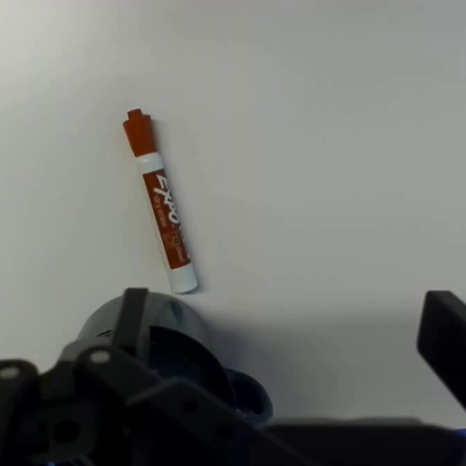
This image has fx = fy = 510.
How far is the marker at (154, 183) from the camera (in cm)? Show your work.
True size ~ 12.8 cm
Endpoints: (133, 109), (187, 293)
Apparent size = sqrt((187 - 133)**2 + (293 - 109)**2) = 192 px
Depth = focal length * true size / apparent size = 510 * 12.8 / 192 = 34.0 cm
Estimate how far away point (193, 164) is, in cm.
34.0
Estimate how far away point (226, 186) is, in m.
0.344
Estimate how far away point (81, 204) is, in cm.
34.1
